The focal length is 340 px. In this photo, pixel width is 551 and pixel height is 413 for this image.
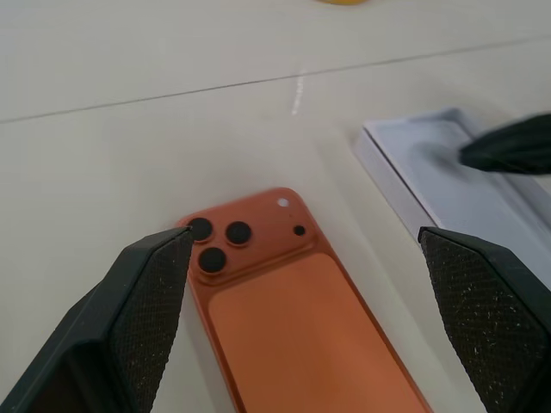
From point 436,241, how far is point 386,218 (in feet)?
0.434

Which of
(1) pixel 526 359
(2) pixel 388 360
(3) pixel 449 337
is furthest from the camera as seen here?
(2) pixel 388 360

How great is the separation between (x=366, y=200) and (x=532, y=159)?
96 mm

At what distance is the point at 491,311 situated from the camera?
69 millimetres

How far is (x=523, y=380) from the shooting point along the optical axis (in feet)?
0.197

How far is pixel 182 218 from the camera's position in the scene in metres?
0.190

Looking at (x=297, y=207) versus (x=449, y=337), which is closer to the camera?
(x=449, y=337)

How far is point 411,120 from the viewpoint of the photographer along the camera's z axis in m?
0.266

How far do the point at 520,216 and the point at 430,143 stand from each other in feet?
0.270

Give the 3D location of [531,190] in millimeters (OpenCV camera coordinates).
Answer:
(187, -13, 243)

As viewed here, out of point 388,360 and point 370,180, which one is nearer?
point 388,360

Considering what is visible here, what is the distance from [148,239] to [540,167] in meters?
0.211

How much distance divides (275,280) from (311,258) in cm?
2.4

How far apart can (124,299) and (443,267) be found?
0.254 feet

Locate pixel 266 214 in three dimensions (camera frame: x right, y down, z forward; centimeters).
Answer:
(-0.5, 0.4, 19.3)

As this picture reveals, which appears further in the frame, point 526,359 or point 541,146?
point 541,146

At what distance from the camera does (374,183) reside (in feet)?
0.783

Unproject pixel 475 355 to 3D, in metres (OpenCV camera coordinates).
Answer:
(0.045, 0.033, 0.074)

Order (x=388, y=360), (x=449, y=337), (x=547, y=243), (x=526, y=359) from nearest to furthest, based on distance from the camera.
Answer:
(x=526, y=359)
(x=449, y=337)
(x=388, y=360)
(x=547, y=243)

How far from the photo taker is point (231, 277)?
0.556 ft

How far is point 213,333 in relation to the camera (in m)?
0.152

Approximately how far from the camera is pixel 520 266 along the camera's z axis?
6.9 centimetres

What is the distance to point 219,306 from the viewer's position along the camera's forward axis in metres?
0.160
